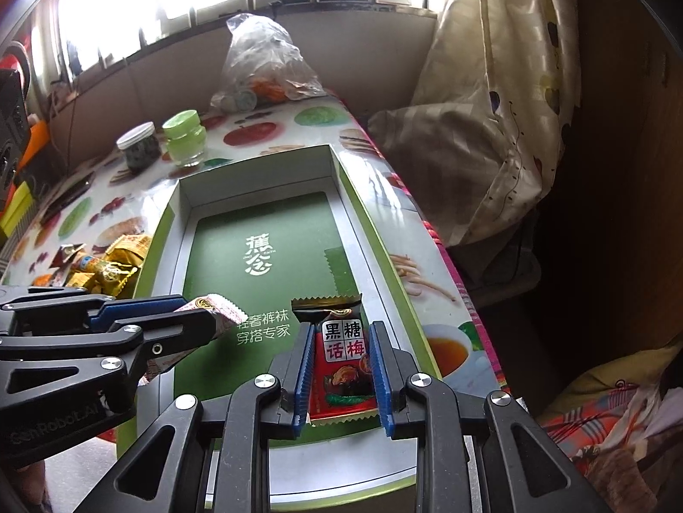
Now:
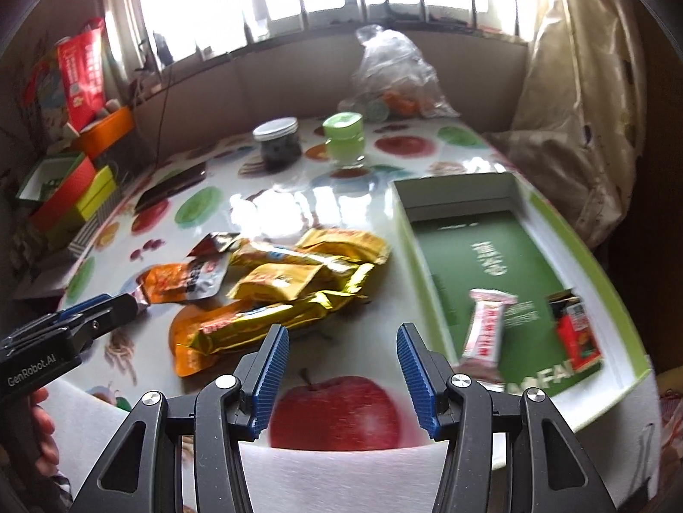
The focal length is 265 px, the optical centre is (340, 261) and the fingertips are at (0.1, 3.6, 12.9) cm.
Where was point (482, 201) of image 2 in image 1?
[294, 184]
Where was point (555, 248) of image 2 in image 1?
[359, 236]
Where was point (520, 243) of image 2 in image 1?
[312, 233]
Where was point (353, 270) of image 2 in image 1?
[123, 275]
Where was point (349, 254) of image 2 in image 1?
[126, 259]
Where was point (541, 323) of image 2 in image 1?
[284, 343]
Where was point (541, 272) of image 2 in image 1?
[327, 270]
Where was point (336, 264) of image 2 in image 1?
[110, 270]
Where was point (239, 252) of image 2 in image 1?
[73, 262]
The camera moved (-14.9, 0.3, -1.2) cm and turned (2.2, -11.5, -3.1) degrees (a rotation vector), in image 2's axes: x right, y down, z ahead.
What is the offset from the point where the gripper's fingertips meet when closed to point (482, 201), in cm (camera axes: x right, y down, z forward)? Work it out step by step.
In image 1: (294, 184)
Lens distortion: too large to triangulate
Estimated depth ≈ 25.5 cm
Right of the camera ≈ 15.6 cm
Down from the camera ≈ -6.5 cm
Offset = (right, down, depth) - fingertips = (15.6, -6.5, 25.5) - (0.1, 3.6, 12.9) = (15.5, -10.1, 12.6) cm
Between the fingers? no
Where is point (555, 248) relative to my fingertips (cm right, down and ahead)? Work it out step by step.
In image 1: (359, 236)
Lens distortion: too large to triangulate
Estimated depth ≈ 18.5 cm
Right of the camera ≈ 19.9 cm
Down from the camera ≈ -1.1 cm
Offset = (right, down, depth) - fingertips = (19.9, -1.1, 18.5) - (0.1, 3.6, 12.9) = (19.8, -4.7, 5.6) cm
Between the fingers? no
